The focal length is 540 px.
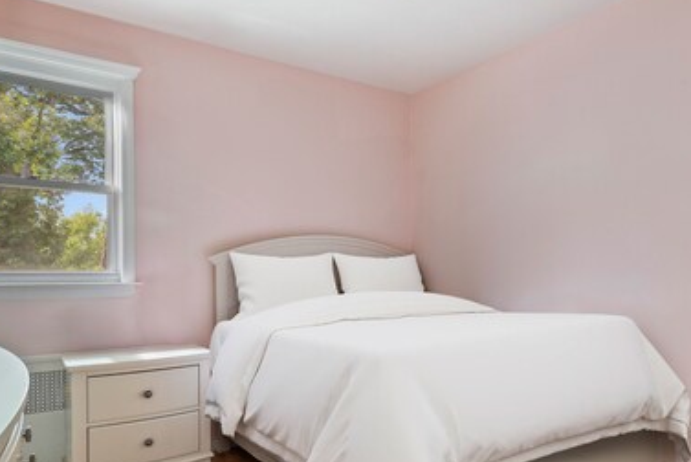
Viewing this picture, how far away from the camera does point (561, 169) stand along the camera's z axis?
2895 millimetres

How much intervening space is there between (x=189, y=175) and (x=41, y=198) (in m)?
0.71

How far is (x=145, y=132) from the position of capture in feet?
10.3

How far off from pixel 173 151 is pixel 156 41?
60 centimetres

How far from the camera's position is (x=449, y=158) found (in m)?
3.73

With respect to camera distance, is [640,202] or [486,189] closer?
[640,202]

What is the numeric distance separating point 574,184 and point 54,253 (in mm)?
2720

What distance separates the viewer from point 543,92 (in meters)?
3.05

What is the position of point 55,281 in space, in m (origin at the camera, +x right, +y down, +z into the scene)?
(-1.41, 0.26, 2.87)

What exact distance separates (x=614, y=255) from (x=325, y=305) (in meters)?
1.47

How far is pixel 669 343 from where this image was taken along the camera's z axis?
7.50 feet

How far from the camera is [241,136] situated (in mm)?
3404

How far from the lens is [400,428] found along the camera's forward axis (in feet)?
4.81

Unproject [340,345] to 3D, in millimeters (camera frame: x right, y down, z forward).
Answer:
(-11, 394, 1829)

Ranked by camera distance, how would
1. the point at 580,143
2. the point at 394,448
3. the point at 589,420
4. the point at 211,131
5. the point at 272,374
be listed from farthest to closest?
the point at 211,131, the point at 580,143, the point at 272,374, the point at 589,420, the point at 394,448

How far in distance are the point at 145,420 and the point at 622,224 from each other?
243cm

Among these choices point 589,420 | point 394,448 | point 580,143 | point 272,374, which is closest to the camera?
point 394,448

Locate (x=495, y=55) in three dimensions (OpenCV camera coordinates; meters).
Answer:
(0.95, -1.08, 3.38)

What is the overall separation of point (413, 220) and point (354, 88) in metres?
1.03

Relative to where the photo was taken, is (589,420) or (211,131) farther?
(211,131)

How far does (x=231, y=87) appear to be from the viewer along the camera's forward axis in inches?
134

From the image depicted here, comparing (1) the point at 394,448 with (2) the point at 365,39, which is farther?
(2) the point at 365,39

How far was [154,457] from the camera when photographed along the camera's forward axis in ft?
8.12
